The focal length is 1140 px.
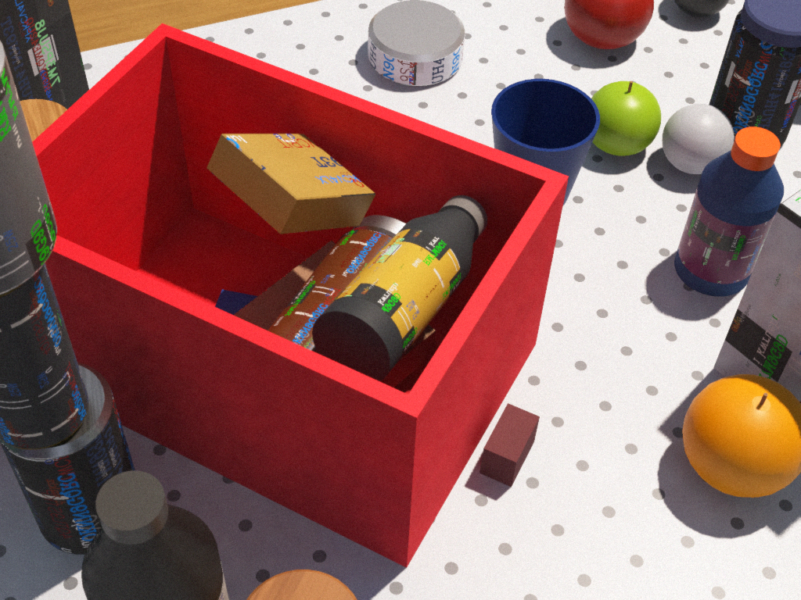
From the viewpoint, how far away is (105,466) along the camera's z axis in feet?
2.144

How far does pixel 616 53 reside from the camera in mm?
1040

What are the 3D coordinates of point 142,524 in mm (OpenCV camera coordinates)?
(-112, 98, 498)

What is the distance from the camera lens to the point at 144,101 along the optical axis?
2.550 feet

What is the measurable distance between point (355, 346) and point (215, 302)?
0.795 ft

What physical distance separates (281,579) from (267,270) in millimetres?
313

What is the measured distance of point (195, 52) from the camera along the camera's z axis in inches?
30.21

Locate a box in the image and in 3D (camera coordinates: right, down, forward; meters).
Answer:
(290, 182), at (-0.066, -0.070, 0.684)

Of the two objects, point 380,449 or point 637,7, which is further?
point 637,7

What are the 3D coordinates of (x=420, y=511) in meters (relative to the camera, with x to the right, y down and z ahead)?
(0.012, 0.126, 0.683)

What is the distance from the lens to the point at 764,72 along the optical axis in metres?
0.888

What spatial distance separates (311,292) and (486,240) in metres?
0.132

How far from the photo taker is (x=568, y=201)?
0.919 metres

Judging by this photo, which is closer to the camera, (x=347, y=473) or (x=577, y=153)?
(x=347, y=473)

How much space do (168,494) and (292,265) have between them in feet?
0.680

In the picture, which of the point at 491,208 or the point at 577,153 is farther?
the point at 577,153

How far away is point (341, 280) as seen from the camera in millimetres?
697

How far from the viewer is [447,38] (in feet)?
3.252

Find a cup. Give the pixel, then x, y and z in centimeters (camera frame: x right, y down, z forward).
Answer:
[546,125], at (11.7, -14.0, 91.3)
